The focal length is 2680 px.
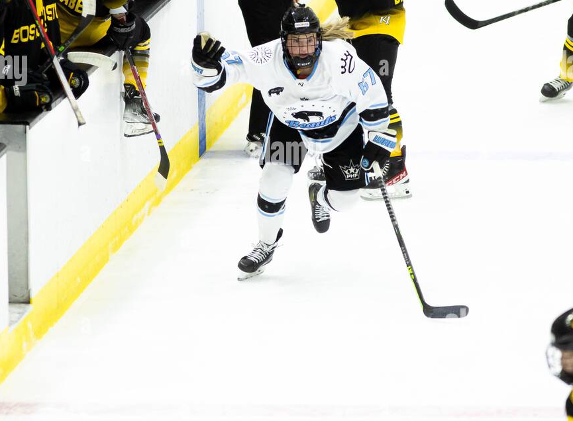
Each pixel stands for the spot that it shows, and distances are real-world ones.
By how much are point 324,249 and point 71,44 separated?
1.38 meters

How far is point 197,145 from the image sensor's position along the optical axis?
13529 mm

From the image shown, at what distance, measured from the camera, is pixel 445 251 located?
11.0 m

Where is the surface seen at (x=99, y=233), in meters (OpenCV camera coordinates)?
(-0.74, 0.09, 10.52)

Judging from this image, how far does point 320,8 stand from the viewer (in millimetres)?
17582

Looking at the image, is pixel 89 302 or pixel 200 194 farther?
pixel 200 194

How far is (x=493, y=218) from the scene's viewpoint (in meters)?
11.7

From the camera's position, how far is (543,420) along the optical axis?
7999mm

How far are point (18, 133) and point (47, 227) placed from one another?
26.0 inches

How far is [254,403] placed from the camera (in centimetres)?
824

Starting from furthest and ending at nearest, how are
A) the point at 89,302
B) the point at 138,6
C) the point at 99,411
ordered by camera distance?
the point at 138,6 → the point at 89,302 → the point at 99,411

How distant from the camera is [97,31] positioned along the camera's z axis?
10.8 metres

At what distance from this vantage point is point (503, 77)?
1585 cm

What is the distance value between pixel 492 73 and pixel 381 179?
6.35 meters

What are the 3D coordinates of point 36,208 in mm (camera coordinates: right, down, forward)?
(-851, -8, 9086)

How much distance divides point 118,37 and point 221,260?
994 millimetres

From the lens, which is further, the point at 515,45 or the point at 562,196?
the point at 515,45

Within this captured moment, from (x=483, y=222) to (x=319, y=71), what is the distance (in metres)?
2.29

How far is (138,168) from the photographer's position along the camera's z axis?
1152 cm

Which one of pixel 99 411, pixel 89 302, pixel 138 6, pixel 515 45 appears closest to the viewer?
pixel 99 411

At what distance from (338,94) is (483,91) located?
5.87 metres

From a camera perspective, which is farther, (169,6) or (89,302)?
(169,6)

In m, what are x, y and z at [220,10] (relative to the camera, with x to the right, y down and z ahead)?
(-0.35, -1.06, 14.08)
